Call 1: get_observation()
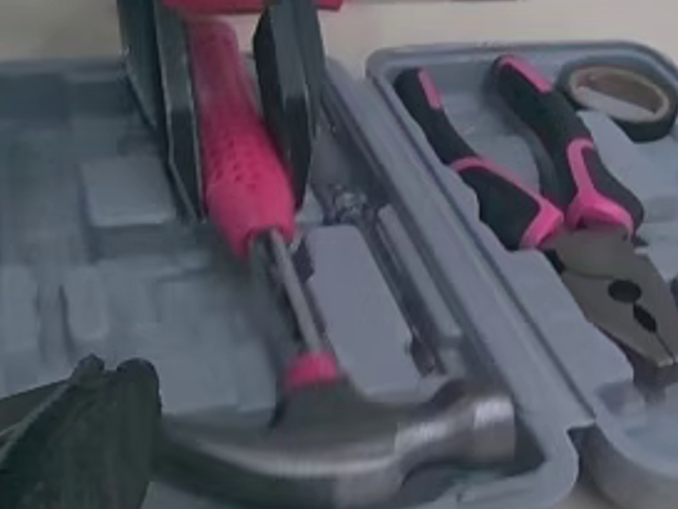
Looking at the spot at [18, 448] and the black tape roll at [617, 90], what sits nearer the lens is the spot at [18, 448].
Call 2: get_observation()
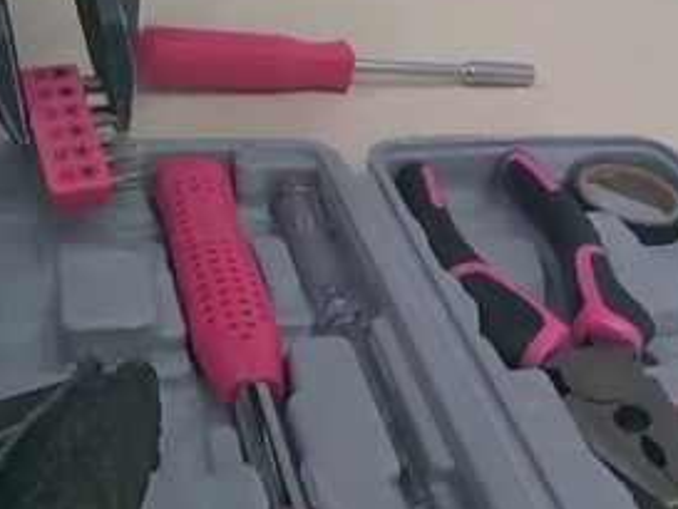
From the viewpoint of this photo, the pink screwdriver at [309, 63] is 40 cm away.
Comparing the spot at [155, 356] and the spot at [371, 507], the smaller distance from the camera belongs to the spot at [371, 507].
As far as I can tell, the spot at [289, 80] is 40 cm from the camera.
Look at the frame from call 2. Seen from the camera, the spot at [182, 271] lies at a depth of 26 cm.
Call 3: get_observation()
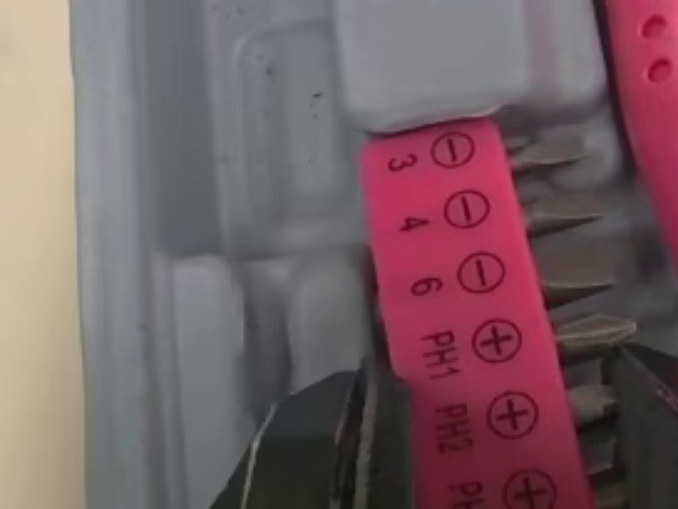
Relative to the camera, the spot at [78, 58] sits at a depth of 13 cm.
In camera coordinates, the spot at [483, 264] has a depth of 10 cm.
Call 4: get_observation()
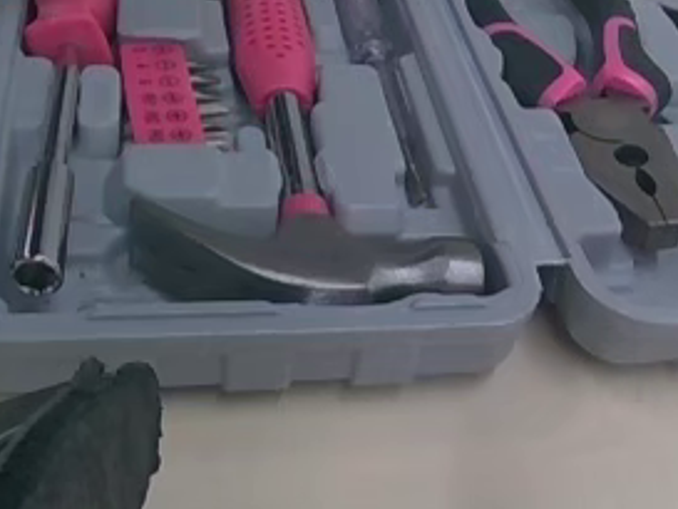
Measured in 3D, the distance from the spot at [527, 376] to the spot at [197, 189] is 8 cm.
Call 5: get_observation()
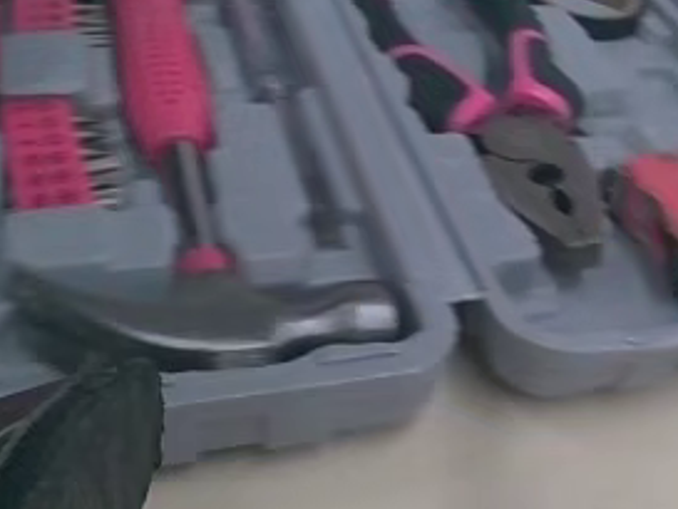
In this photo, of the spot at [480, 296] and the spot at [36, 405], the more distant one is the spot at [480, 296].
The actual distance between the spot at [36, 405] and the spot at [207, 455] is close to 11 cm.
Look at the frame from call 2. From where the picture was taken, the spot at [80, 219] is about 28 cm away.
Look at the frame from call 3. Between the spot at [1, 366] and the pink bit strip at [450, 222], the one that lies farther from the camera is the spot at [1, 366].
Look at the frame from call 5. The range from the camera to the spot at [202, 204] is 23 cm.
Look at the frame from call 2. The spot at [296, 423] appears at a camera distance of 22 cm.
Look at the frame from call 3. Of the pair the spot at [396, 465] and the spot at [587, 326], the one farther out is the spot at [587, 326].
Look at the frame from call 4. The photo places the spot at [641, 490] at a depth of 19 cm.
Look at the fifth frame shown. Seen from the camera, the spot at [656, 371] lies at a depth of 21 cm.
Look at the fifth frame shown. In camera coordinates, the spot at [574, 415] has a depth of 21 cm.
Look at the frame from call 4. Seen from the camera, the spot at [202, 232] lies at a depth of 21 cm.
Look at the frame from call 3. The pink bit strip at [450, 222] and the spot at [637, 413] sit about 3 cm from each other.
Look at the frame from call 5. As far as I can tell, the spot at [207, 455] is 19 cm from the camera.
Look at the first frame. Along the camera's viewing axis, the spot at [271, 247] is 24 cm out.
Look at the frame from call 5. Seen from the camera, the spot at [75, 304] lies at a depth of 20 cm.
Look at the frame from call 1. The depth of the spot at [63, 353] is 23 cm.
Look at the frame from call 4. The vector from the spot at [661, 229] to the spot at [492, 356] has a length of 6 cm.
